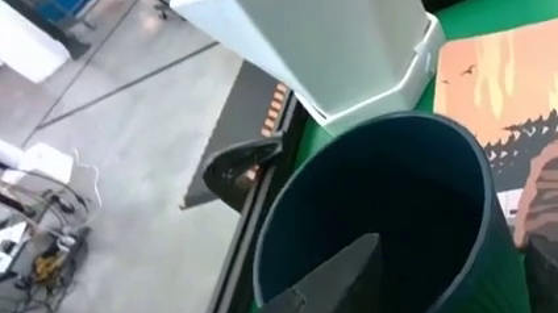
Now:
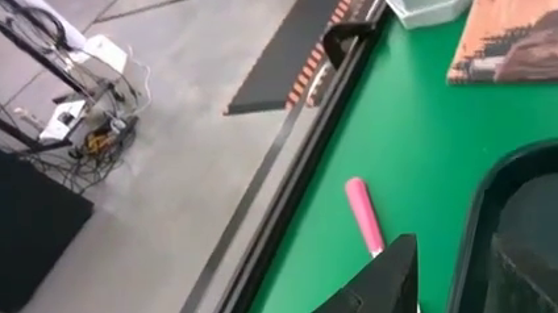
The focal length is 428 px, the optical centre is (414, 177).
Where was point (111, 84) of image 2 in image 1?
[55, 197]
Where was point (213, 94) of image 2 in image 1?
[168, 186]
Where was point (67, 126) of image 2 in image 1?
[9, 255]
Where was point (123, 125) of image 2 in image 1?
[72, 241]
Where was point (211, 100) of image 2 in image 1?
[166, 194]
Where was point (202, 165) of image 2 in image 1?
[164, 272]
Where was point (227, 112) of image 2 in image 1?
[183, 205]
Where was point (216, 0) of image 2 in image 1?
[160, 82]
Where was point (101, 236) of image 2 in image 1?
out of view
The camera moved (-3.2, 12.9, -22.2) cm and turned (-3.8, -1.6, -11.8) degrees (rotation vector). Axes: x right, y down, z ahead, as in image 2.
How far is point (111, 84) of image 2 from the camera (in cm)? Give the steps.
Same point in image 1: (55, 197)
Lens distortion: too large to triangulate
Depth ≈ 283.1 cm
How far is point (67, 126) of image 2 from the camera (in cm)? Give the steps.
Same point in image 1: (9, 255)
Lens distortion: too large to triangulate
Depth ≈ 258.5 cm
